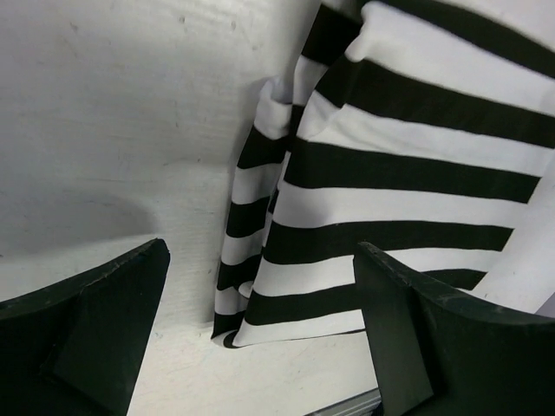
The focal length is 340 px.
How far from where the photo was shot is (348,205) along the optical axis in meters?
0.167

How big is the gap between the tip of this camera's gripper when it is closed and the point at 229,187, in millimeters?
34

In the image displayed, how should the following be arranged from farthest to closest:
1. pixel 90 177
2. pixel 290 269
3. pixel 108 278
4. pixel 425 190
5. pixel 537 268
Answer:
pixel 537 268
pixel 425 190
pixel 290 269
pixel 90 177
pixel 108 278

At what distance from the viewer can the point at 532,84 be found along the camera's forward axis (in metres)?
0.188

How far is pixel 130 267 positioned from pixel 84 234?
0.145 ft

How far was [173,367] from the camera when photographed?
0.225 metres

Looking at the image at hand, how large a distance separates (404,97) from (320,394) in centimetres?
34.2

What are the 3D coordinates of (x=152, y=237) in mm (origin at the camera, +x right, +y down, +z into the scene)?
(-56, 12, 159)

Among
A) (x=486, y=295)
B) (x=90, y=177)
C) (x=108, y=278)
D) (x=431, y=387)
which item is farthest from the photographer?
(x=486, y=295)

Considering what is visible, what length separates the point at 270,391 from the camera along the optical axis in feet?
1.030

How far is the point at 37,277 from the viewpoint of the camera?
0.144 metres

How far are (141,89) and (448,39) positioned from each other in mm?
125

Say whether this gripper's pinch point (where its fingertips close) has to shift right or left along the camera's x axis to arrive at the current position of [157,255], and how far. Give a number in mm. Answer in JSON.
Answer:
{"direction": "left", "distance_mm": 41}

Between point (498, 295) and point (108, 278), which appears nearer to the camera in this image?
point (108, 278)

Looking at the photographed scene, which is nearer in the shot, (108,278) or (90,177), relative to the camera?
(108,278)

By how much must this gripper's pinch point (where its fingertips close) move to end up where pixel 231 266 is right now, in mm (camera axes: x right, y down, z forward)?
(-16, 13, 34)

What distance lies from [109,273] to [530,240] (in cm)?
45.6

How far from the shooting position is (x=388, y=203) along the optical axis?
183 millimetres

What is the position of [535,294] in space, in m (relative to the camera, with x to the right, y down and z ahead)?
(0.432, 0.135, 0.549)

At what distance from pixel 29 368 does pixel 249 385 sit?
0.250 m

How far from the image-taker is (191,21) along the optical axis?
11.5 cm

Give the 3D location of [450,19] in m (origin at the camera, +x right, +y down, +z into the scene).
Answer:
(0.074, -0.079, 0.138)

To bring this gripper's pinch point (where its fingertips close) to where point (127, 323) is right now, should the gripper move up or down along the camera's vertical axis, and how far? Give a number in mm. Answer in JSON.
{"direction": "down", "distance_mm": 20}

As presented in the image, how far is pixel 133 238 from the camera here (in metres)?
0.155

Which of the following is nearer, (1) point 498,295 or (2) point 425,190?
(2) point 425,190

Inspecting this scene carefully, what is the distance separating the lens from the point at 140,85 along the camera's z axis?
4.72 inches

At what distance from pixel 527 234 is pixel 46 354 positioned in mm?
452
